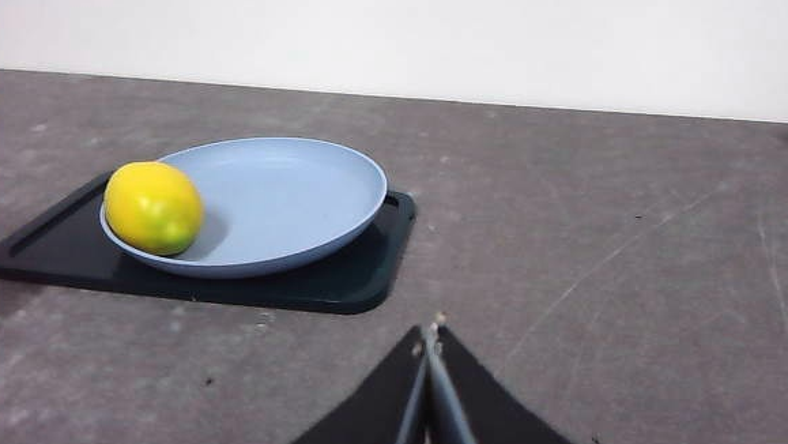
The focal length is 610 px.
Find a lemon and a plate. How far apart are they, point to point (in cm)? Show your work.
Lemon: at (153, 207), depth ≈ 39.0 cm
Plate: at (289, 204), depth ≈ 48.0 cm
Gap in the image plane ≈ 6.5 cm
Depth gap = 48.0 − 39.0 = 9.0 cm
Straight-line distance = √(gap in the image plane² + depth gap²) = √(6.5² + 9.0²) = 11.1 cm
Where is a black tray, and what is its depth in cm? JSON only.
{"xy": [351, 278], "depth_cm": 40.1}
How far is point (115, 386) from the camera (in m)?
0.32
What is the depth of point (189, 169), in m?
0.50
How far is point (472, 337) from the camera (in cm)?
36.1
